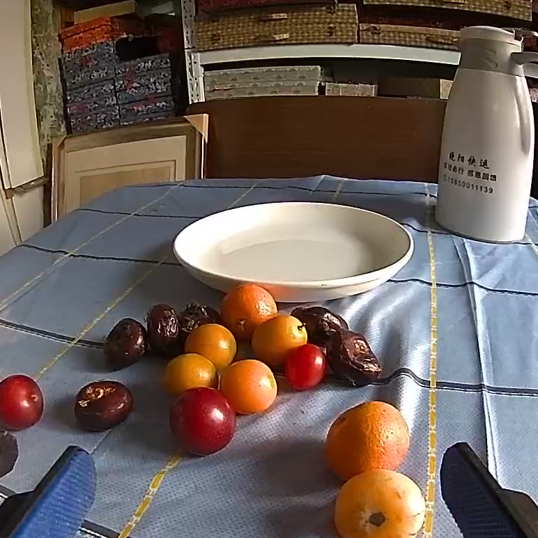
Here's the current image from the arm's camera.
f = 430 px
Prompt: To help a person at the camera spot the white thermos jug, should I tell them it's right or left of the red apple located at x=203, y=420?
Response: Right

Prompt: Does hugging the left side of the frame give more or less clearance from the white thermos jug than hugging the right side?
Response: More

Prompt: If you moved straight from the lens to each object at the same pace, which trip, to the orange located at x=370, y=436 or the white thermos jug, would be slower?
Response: The white thermos jug

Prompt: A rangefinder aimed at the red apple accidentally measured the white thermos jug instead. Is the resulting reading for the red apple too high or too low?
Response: Too high

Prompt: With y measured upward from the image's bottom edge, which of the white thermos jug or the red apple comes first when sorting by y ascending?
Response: The red apple

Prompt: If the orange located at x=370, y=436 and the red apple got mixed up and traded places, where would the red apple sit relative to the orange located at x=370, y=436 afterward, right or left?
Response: Right

